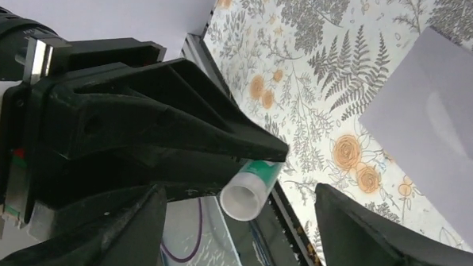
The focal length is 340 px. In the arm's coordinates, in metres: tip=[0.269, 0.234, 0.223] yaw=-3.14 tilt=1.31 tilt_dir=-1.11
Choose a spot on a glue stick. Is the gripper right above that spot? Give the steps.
Glue stick: pixel (247, 190)
Going straight down, the gripper lands at: (240, 189)
Error right in the picture ≈ -0.006 m (measured parallel to the ground, though from here the point appears right of the landing spot)
Error up in the picture ≈ 0.000 m
Picture right, in the arm's axes = (cos(yaw), sin(yaw)) = (cos(-3.14), sin(-3.14)) = (-1.000, -0.002)
Picture up, in the arm's axes = (-sin(yaw), cos(yaw)) = (0.002, -1.000)
Move = error right * picture right + error up * picture up = -0.006 * (-1.000, -0.002) + 0.000 * (0.002, -1.000) = (0.006, 0.000) m
New position = tip + move = (0.269, 0.234) + (0.006, 0.000) = (0.275, 0.234) m
Distance to move = sqrt(0.006^2 + 0.000^2) = 0.006 m
Lined up (within 0.02 m)? 0.006 < 0.02, so yes
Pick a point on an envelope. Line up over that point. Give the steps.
Envelope: pixel (471, 134)
Going straight down, the gripper lands at: (240, 189)
Error right in the picture ≈ -0.004 m
Error up in the picture ≈ 0.048 m
Picture right, in the arm's axes = (cos(yaw), sin(yaw)) = (cos(-3.14), sin(-3.14)) = (-1.000, -0.002)
Picture up, in the arm's axes = (-sin(yaw), cos(yaw)) = (0.002, -1.000)
Move = error right * picture right + error up * picture up = -0.004 * (-1.000, -0.002) + 0.048 * (0.002, -1.000) = (0.004, -0.048) m
New position = tip + move = (0.269, 0.234) + (0.004, -0.048) = (0.273, 0.186) m
Distance to move = sqrt(0.004^2 + (-0.048)^2) = 0.048 m
Lined up to begin with (within 0.02 m)? 0.048 >= 0.02, so no
